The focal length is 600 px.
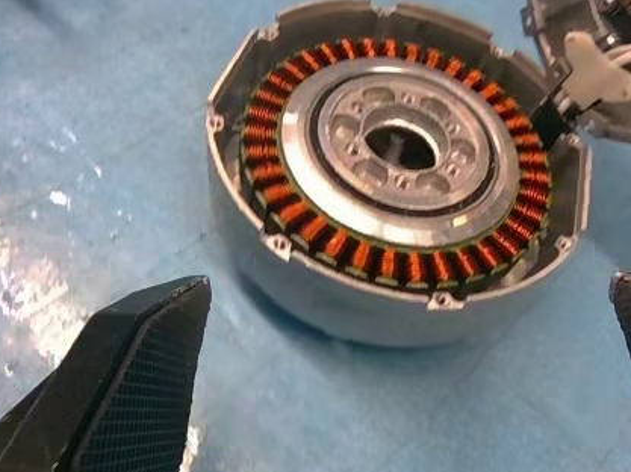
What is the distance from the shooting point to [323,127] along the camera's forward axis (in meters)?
0.15

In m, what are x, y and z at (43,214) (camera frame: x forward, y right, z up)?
(0.165, -0.074, 0.006)

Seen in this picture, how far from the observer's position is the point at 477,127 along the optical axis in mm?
159

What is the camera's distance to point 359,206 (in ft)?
0.46

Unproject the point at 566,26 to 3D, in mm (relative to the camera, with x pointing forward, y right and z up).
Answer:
(159, 69, 57)

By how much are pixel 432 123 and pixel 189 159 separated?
0.239 feet

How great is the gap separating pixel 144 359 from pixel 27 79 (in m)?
0.15

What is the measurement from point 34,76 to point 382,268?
132 millimetres

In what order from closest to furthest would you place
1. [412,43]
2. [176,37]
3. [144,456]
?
[144,456] → [412,43] → [176,37]

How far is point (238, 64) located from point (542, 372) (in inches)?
4.53

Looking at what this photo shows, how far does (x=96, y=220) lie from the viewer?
166mm

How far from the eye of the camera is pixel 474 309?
13.1 cm

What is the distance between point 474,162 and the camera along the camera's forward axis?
6.02 inches

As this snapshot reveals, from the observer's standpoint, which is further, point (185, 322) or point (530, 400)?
point (530, 400)

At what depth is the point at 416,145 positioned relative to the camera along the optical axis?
6.20 inches

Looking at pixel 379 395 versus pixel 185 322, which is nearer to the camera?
pixel 185 322

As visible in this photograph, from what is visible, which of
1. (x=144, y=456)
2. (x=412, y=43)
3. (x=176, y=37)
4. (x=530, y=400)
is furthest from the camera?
(x=176, y=37)

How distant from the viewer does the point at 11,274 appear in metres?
0.15

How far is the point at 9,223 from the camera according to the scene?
0.533ft

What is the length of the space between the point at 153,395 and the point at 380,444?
8.1 cm

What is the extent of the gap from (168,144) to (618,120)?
12.8 centimetres

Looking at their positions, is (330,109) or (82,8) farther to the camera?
(82,8)

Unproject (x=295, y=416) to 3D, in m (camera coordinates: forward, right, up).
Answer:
(0.144, -0.005, -0.043)
